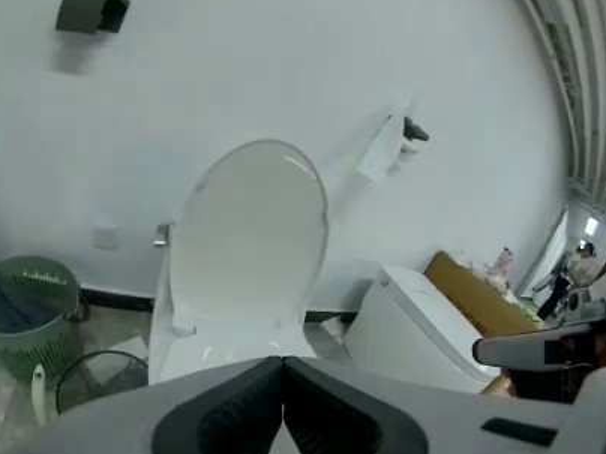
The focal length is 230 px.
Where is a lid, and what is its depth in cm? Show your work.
Location: (248, 241)
Endpoints: (171, 234), (327, 234)
Size in pixels = 327 − 171 = 156 px
True size ≈ 35.7 cm
Distance = focal length × true size ÷ size in pixels = 230 × 35.7 ÷ 156 = 52.6 cm
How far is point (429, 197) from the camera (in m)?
1.091
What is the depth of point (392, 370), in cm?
89.9
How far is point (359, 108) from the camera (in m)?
0.748
